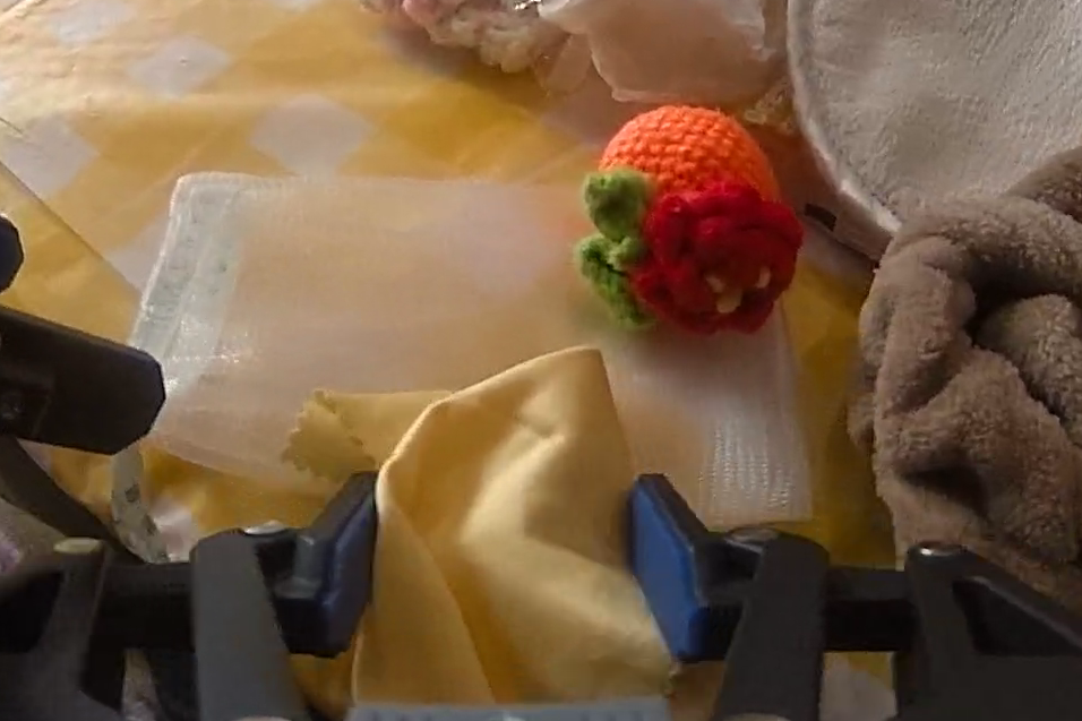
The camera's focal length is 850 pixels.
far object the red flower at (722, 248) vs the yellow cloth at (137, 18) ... the yellow cloth
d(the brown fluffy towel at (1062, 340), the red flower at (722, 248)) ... 69 millimetres
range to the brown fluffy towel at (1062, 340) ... 123 millimetres
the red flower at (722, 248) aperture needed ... 33 millimetres
